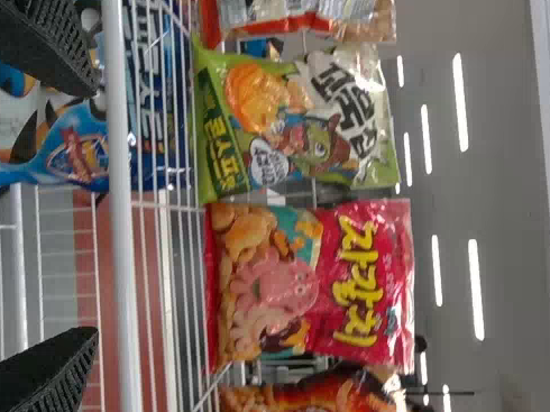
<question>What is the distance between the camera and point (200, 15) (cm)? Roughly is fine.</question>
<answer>I'd estimate 43 cm.</answer>
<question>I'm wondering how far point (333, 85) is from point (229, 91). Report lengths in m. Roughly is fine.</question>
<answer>Looks like 0.11 m.</answer>
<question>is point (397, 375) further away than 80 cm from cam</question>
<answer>no</answer>
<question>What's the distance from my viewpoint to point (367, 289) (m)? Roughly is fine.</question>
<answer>About 0.42 m.</answer>
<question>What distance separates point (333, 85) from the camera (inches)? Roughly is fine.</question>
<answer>That's 18 in.</answer>
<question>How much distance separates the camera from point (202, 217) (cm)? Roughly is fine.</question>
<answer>Looks like 43 cm.</answer>
